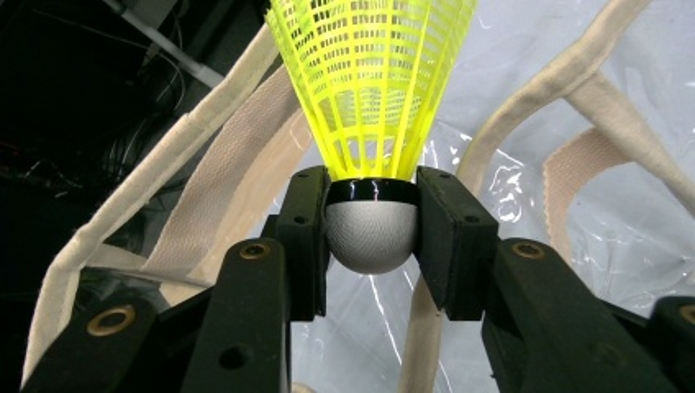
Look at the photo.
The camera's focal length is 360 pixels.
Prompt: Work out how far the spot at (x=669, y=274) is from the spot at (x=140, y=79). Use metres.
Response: 1.934 metres

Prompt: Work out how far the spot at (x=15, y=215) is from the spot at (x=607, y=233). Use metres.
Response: 1.415 metres

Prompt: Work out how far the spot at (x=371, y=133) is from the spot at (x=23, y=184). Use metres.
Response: 1.788 metres

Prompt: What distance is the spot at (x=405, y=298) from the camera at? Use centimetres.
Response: 28.2 centimetres

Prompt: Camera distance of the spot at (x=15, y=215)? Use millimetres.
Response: 1047 millimetres

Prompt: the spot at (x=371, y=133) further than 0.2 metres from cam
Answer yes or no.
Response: no

